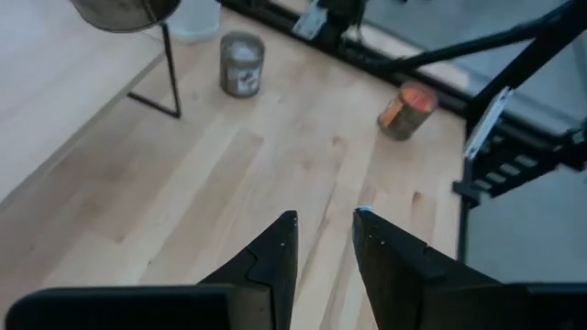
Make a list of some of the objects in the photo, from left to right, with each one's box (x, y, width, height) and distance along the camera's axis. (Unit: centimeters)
- black metal stand: [127, 23, 55, 96]; 49.8 cm
- metal can: [220, 31, 45, 66]; 48.5 cm
- metal can: [378, 82, 59, 58]; 52.6 cm

